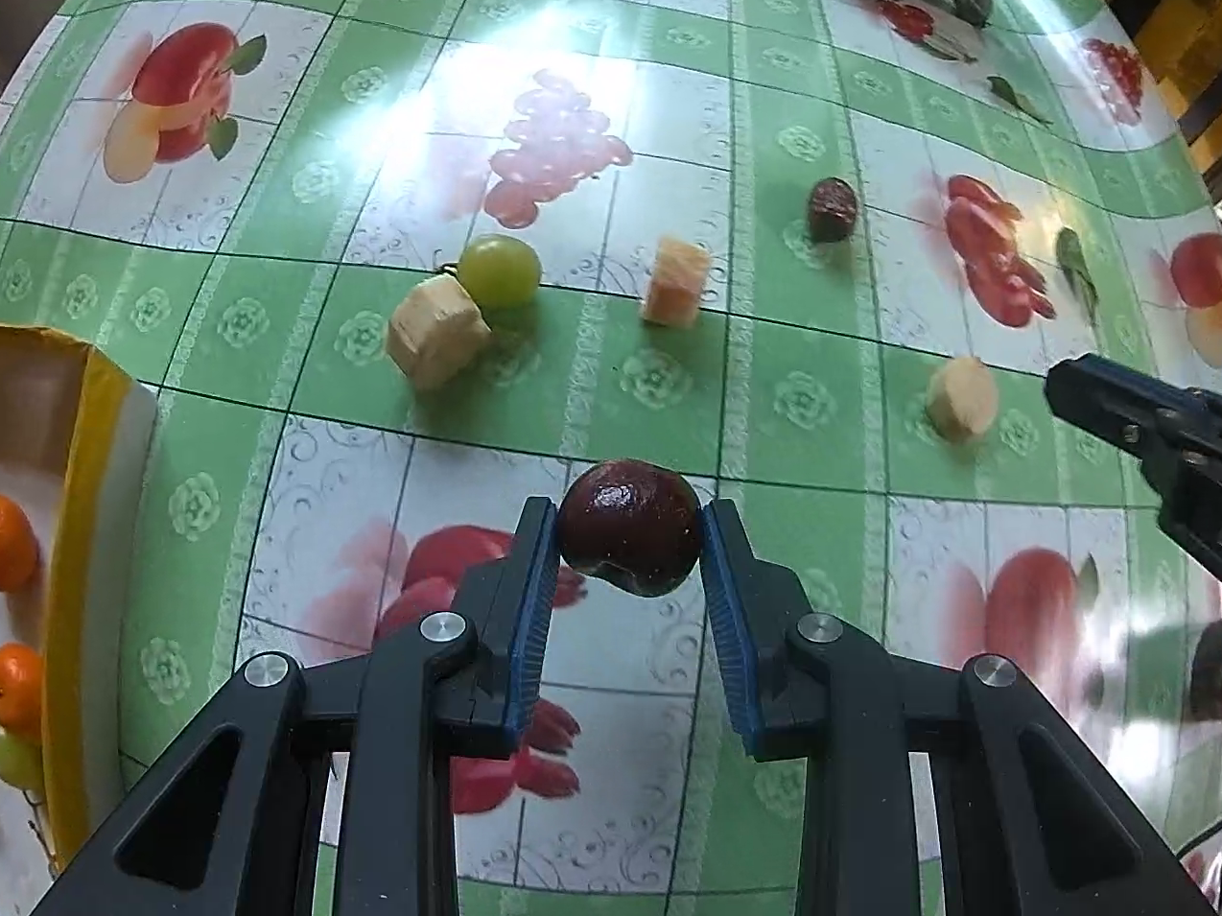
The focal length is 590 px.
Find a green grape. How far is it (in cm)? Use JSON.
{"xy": [498, 269], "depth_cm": 18.0}
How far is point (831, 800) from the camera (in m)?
0.049
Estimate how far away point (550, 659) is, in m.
0.155
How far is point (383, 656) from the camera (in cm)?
7.1
